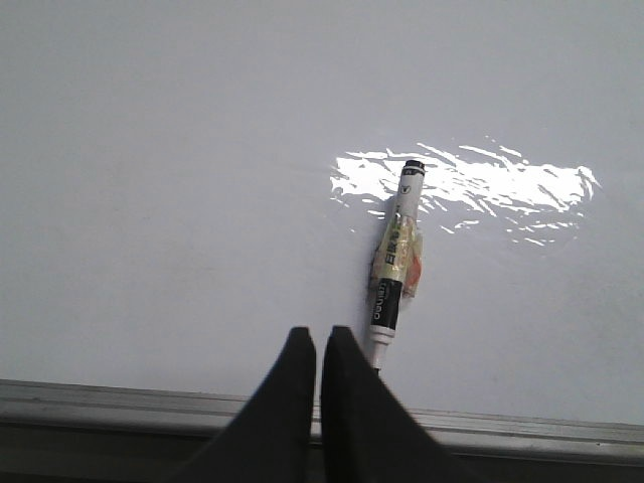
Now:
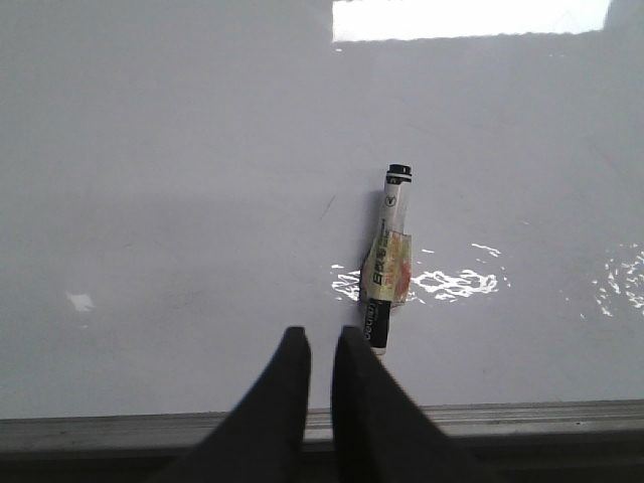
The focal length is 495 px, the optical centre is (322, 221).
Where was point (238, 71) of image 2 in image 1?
[274, 83]
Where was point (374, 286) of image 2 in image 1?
[386, 266]
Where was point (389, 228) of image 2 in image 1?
[404, 213]
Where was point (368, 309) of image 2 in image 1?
[379, 289]
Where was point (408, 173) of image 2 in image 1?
[421, 167]
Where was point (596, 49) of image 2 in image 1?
[583, 101]
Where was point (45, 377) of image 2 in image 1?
[33, 335]
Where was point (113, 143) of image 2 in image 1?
[152, 125]
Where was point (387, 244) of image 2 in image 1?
[401, 226]
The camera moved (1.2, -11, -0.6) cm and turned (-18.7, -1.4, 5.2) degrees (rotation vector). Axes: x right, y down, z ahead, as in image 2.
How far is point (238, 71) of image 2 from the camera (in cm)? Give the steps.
Match in image 1: (274, 83)
Lens distortion: small
With the camera's turn undone = (274, 83) rotated by (18.7, 1.4, -5.2) degrees = (257, -110)
Shift in y = -110 − 71 = -181 px
Pixels from centre = -110 − 221 = -331 px
Depth = (focal length × move down − pixels from centre × move ahead) ÷ shift = (495 × (-11) − (-331) × (-0.6)) ÷ (-181) = (-5445 − 198.6) ÷ (-181) = -5643.6 ÷ (-181) = 31.2 cm
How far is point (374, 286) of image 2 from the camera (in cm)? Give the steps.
Match in image 1: (386, 266)
Lens distortion: small
With the camera's turn undone = (386, 266) rotated by (18.7, 1.4, -5.2) degrees = (397, 95)
Shift in y = 95 − 286 = -191 px
Pixels from centre = 95 − 221 = -126 px
Depth = (focal length × move down − pixels from centre × move ahead) ÷ shift = (495 × (-11) − (-126) × (-0.6)) ÷ (-191) = (-5445 − 75.6) ÷ (-191) = -5520.6 ÷ (-191) = 28.9 cm
